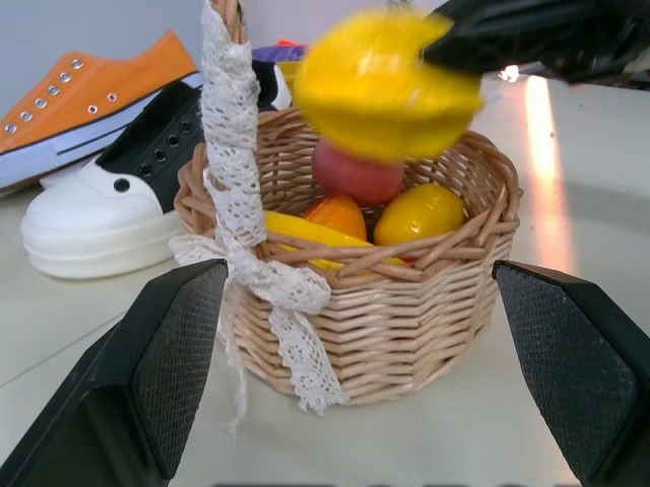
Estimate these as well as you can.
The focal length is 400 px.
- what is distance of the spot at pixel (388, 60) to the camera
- around 6.5 inches
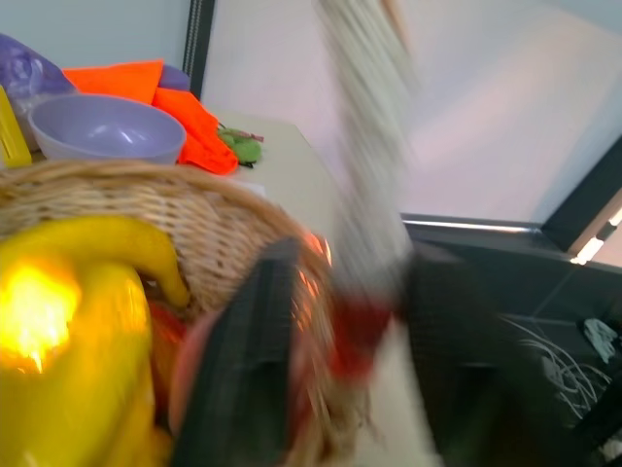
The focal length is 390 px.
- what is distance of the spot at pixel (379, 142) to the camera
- around 2.8 inches
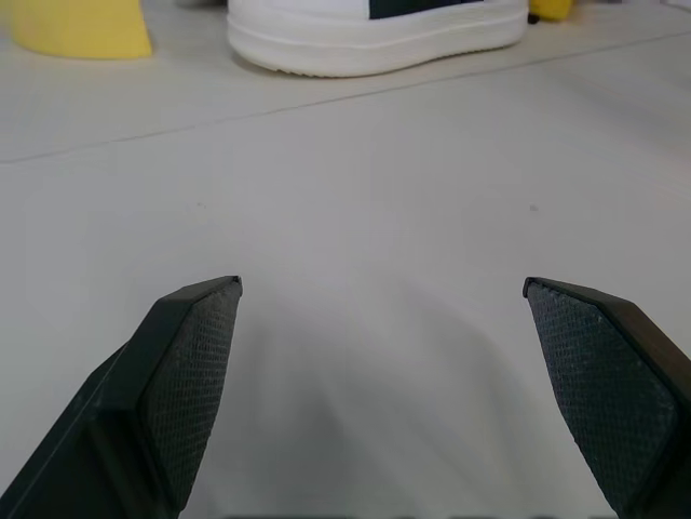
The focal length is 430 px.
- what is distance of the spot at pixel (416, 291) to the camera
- around 6.1 inches
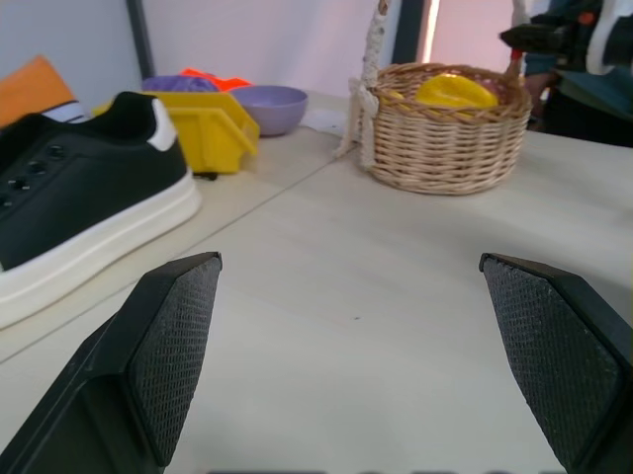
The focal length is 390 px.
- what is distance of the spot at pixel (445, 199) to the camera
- around 16.5 inches
